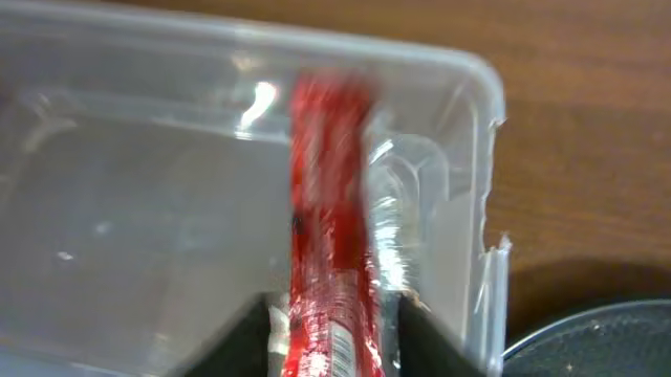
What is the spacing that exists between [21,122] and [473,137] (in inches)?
13.47

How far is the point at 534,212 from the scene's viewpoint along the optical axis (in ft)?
0.75

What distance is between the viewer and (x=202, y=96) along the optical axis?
25.9 cm

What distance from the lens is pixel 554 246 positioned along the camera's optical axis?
0.730 feet

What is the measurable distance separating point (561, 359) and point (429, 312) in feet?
0.26

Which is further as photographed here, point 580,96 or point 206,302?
point 580,96

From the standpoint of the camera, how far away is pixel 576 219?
227 millimetres

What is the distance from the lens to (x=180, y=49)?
259 millimetres

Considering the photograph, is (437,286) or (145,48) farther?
(145,48)

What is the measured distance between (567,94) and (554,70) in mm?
22

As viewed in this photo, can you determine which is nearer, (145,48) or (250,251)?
(250,251)

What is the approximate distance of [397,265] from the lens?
22.1cm

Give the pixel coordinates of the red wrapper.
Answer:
(327, 209)

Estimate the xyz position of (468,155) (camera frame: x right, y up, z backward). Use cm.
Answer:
(9.3, 2.4, -24.1)

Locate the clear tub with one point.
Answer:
[105,209]

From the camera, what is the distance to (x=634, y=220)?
225 mm

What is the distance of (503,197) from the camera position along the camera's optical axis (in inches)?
9.17

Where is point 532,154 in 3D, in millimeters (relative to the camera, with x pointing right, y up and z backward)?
(139, 25, -241)

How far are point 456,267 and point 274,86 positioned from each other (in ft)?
0.61
